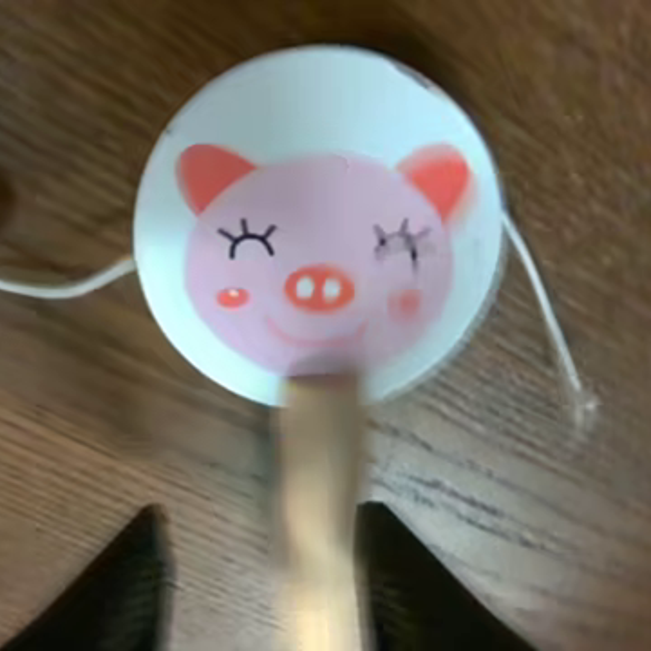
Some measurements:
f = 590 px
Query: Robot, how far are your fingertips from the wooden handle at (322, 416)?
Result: 0.9 in
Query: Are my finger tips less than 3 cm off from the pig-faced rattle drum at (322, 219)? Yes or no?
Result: no
